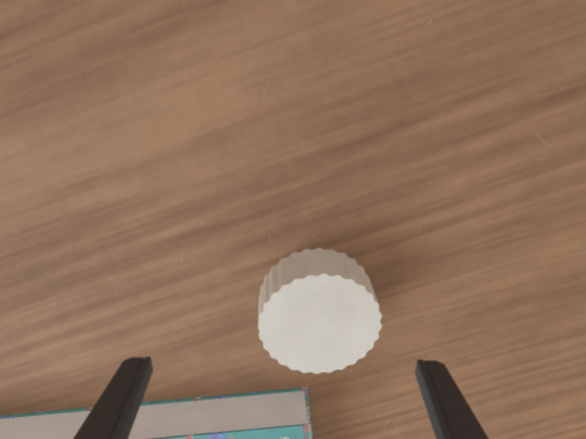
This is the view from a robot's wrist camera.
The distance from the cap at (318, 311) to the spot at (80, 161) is 117 mm.
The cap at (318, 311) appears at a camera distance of 192 mm.
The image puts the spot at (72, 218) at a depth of 193 mm.
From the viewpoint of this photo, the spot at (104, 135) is 178 mm away.
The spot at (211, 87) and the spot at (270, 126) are 27 mm apart.
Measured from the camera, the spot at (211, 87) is 172 mm away.
